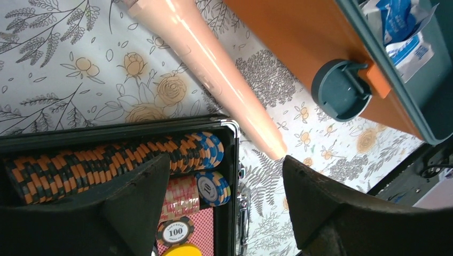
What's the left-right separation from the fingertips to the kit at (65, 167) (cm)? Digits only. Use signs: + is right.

-11.8

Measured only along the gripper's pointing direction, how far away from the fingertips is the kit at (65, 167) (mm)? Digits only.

5

